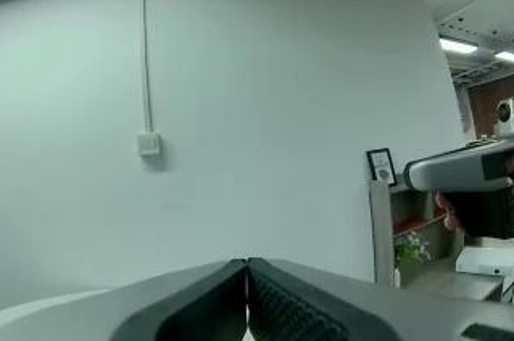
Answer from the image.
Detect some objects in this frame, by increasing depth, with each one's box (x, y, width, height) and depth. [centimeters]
- white wall socket box: [137, 132, 26, 26]; 91.0 cm
- gray shelf cabinet: [369, 177, 93, 111]; 115.0 cm
- framed picture: [367, 148, 29, 37]; 115.7 cm

